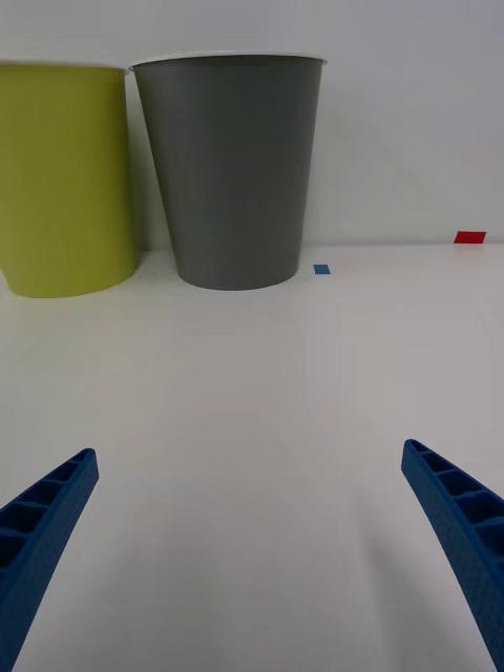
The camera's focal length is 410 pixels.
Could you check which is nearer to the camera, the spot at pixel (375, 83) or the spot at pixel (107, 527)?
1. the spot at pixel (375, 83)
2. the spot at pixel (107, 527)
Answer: 2
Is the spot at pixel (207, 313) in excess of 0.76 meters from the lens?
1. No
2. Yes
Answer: 1
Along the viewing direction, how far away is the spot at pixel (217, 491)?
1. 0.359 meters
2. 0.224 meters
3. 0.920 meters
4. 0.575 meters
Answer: 2
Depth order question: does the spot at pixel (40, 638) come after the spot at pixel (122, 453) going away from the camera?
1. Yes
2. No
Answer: 2
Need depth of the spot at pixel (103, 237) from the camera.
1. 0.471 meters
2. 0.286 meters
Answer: 1
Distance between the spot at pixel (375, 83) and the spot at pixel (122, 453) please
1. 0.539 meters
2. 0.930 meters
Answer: 1
